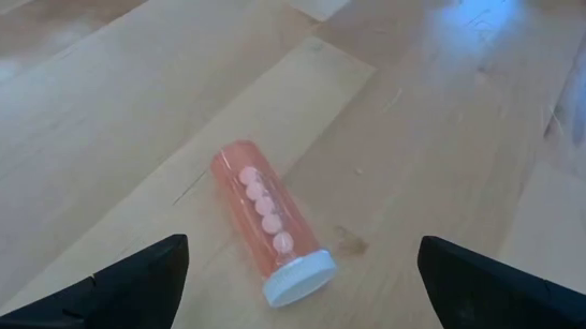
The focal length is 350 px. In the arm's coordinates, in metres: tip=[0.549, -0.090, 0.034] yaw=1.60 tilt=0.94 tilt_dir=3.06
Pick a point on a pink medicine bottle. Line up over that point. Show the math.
Pink medicine bottle: pixel (297, 267)
Spot straight below the gripper: (294, 273)
Error right in the picture ≈ 0.001 m
Error up in the picture ≈ 0.002 m
Picture right, in the arm's axes = (cos(yaw), sin(yaw)) = (cos(1.60), sin(1.60)) = (-0.029, 1.000)
Picture up, in the arm's axes = (-sin(yaw), cos(yaw)) = (-1.000, -0.029)
Move = error right × picture right + error up × picture up = 0.001 × (-0.029, 1.000) + 0.002 × (-1.000, -0.029) = (-0.002, 0.001) m
Target = tip + move = (0.549, -0.090) + (-0.002, 0.001) = (0.547, -0.089) m
Length of the move = √((-0.002)² + 0.001²) = 0.002 m
Lined up before the move (within 0.02 m)? 0.002 < 0.02, so yes
